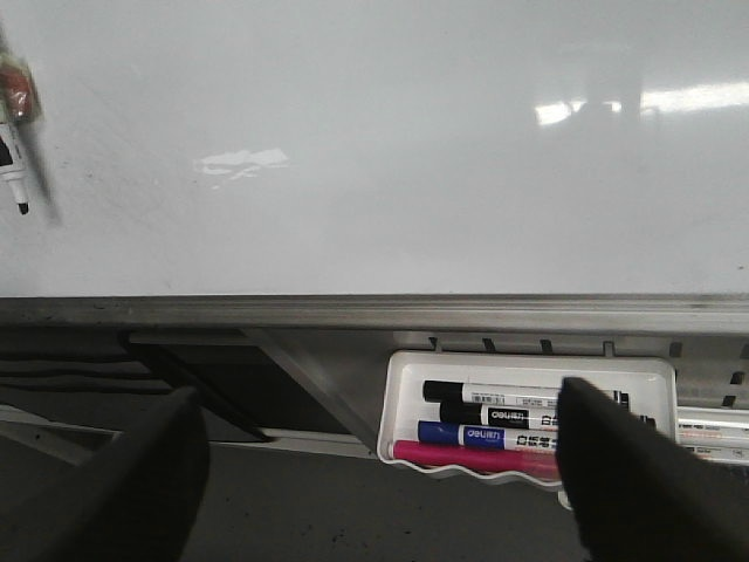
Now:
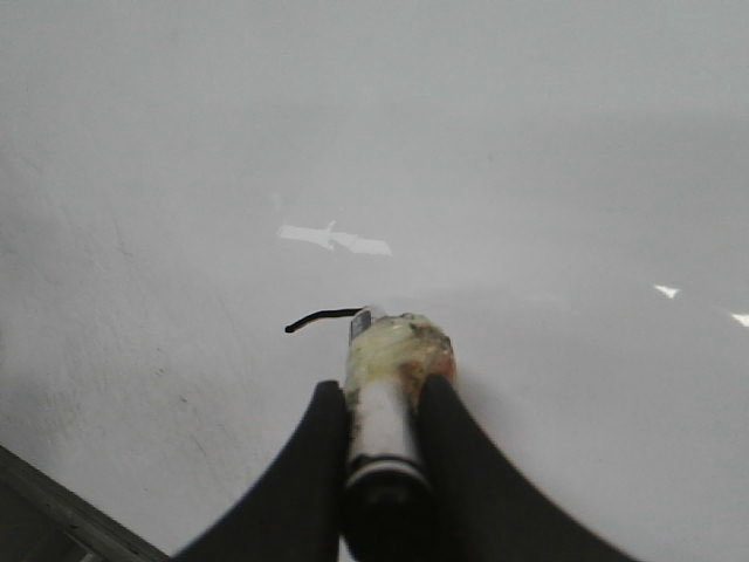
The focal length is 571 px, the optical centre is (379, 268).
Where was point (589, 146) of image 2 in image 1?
out of view
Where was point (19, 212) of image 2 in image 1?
out of view
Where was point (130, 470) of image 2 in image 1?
[75, 248]
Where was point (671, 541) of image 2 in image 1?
[397, 92]
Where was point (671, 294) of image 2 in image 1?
out of view
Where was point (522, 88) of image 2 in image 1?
out of view
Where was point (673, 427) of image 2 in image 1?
[376, 20]
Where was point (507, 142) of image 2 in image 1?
out of view
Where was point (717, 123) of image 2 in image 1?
out of view
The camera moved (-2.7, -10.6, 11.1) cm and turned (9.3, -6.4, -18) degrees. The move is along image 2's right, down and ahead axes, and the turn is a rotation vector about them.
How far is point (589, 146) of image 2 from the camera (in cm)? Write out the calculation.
Same point in image 1: out of view, so can't triangulate
Estimated depth ≈ 17.6 cm
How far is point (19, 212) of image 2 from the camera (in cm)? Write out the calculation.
Same point in image 1: out of view, so can't triangulate
Estimated depth ≈ 33.4 cm
